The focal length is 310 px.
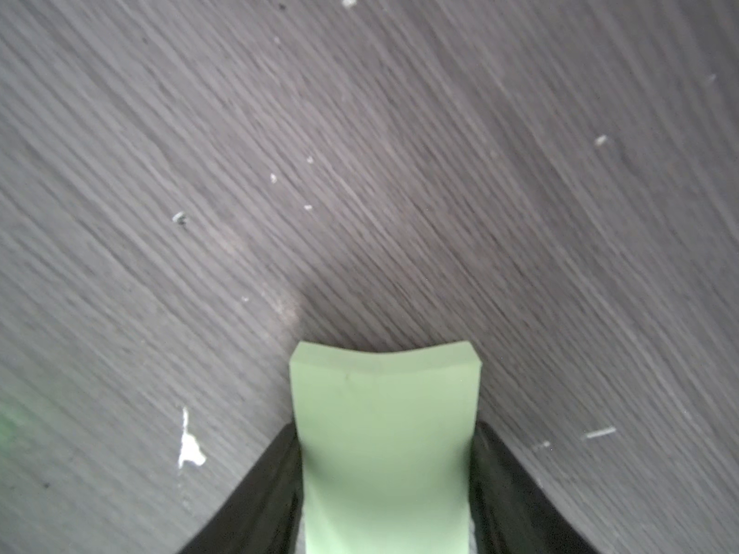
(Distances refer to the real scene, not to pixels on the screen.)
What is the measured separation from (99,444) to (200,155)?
0.086 metres

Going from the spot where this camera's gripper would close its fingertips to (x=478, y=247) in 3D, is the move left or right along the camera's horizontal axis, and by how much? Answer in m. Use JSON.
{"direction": "right", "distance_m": 0.025}

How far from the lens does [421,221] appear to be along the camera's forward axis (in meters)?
0.077

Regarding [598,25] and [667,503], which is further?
[667,503]

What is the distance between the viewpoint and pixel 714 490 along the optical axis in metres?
0.095

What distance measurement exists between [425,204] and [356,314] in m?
0.032

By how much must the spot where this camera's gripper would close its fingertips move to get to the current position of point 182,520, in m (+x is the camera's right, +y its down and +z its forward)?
(-0.062, 0.025, 0.005)

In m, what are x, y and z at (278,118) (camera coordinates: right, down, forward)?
(-0.021, -0.034, 0.071)

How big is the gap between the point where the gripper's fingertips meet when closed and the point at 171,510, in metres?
0.069

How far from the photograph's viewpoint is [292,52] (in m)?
0.068

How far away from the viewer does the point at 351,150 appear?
73mm

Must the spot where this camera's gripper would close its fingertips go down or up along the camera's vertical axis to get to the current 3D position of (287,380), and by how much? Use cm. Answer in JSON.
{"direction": "up", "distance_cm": 2.0}

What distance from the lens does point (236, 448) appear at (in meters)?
0.095

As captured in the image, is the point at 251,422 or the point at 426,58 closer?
the point at 426,58

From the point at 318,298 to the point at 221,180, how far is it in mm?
36

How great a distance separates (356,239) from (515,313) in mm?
46

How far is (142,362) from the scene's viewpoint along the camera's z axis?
88 mm

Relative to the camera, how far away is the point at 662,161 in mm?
71

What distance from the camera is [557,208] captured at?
7.5 centimetres

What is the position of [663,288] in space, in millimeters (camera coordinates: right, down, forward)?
(78, 3, 79)

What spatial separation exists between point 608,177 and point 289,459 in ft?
0.336

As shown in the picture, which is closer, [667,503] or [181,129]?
[181,129]

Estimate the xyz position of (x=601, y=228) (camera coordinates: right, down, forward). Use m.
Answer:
(0.058, -0.012, 0.076)

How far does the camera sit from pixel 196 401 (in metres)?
0.091

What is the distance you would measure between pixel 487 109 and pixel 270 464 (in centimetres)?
9.3
